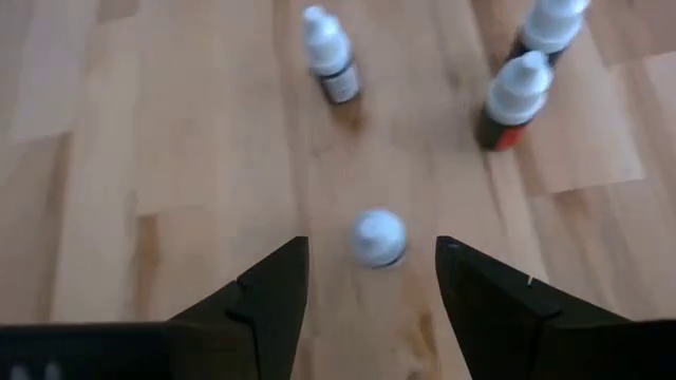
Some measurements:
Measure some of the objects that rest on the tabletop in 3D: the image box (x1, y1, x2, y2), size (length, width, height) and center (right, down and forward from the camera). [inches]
white bottle cap: [486, 51, 553, 126]; [0.6, 0.5, 1.9]; [2.4, -1.1, 4.7] in
small white-capped bottle: [303, 5, 360, 103]; [0.6, 0.6, 1.9]; [0.0, -2.0, 5.5] in
white bottle cap: [303, 5, 351, 76]; [0.6, 0.5, 1.9]; [0.0, -2.0, 5.5] in

